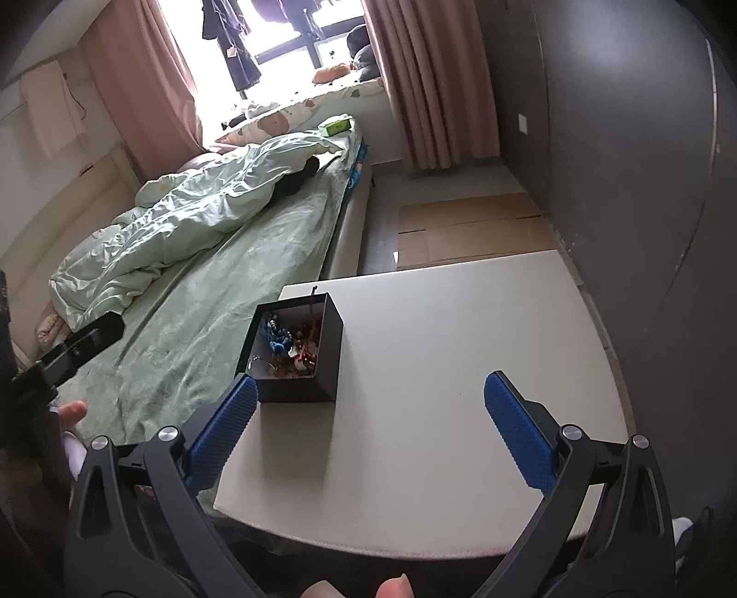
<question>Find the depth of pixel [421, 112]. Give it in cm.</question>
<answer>The depth is 131.1 cm.</answer>
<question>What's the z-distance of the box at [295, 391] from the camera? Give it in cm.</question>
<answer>I'd estimate 29.2 cm.</answer>
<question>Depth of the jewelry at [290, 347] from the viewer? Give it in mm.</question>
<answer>About 333 mm.</answer>
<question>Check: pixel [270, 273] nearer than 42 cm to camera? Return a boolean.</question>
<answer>False</answer>
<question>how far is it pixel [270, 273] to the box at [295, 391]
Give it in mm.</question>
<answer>They're about 302 mm apart.</answer>
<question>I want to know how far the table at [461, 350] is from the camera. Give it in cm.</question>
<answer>Approximately 30.7 cm.</answer>
